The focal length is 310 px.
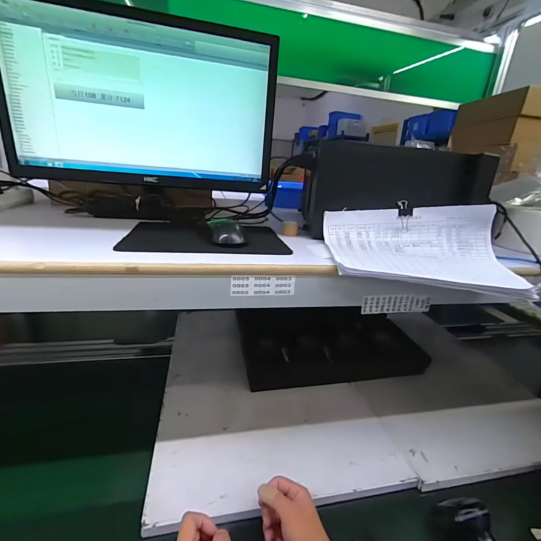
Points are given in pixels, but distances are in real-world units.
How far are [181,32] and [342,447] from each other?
0.849 meters

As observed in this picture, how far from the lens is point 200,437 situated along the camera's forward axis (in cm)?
62.0

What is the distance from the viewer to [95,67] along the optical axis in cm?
57.5

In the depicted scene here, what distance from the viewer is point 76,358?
29.53 inches

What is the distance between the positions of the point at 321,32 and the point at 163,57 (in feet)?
6.011

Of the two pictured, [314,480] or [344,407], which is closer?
[314,480]

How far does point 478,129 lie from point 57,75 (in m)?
1.176

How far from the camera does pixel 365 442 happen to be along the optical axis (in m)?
0.616

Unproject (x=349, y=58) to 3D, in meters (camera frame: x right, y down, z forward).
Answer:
(0.490, -1.308, 1.907)

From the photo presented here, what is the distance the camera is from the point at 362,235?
0.566 meters

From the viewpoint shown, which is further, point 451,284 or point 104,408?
point 104,408

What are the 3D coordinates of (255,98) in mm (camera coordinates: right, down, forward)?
(-30, -360, 651)

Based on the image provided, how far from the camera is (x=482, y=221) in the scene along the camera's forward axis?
1.663 feet

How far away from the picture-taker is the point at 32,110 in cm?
57.3

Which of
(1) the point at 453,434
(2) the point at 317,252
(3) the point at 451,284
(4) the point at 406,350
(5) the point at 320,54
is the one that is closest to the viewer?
(3) the point at 451,284

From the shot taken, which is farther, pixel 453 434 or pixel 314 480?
pixel 453 434

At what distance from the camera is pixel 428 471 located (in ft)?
1.845

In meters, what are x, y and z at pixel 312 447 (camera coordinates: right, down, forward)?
(0.082, 0.342, 0.601)

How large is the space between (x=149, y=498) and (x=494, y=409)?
2.633ft

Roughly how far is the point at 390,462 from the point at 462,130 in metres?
1.124

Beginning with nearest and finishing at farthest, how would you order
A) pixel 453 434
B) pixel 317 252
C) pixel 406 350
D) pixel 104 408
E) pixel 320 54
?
pixel 317 252
pixel 453 434
pixel 104 408
pixel 406 350
pixel 320 54

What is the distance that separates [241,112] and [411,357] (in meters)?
0.737

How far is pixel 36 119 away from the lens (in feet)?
1.908
